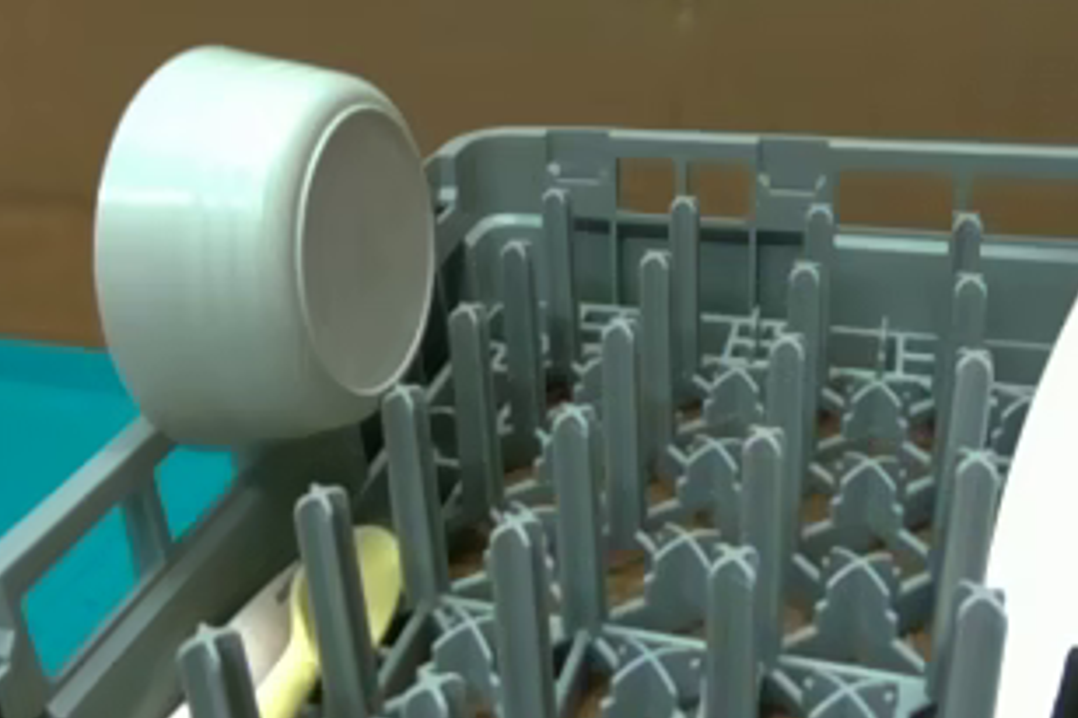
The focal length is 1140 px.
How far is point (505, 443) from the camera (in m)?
0.447
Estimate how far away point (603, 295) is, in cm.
53.8
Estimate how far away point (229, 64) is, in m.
0.309
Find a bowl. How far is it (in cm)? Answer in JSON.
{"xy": [264, 197], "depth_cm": 28.1}
